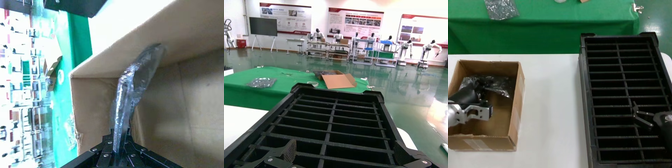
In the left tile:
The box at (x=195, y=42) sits 15.9 cm from the camera.
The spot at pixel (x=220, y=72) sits 19.8 cm from the camera.
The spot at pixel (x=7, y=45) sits 616.6 cm from the camera.
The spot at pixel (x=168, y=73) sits 26.4 cm from the camera.
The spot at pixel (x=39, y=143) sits 596.7 cm from the camera.
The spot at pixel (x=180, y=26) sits 12.0 cm from the camera.
